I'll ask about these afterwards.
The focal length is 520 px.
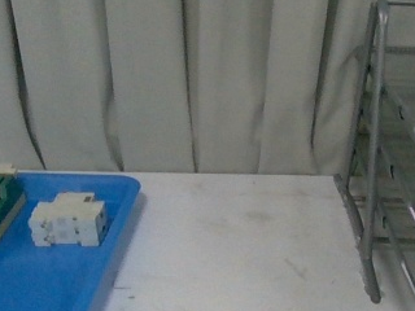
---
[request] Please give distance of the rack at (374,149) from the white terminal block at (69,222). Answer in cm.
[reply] 32.9
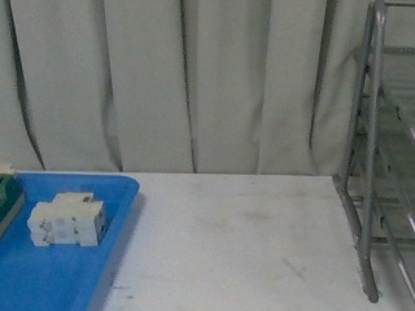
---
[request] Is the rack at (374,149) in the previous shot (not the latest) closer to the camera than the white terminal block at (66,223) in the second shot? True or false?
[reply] true
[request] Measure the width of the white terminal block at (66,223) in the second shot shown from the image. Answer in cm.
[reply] 8.2
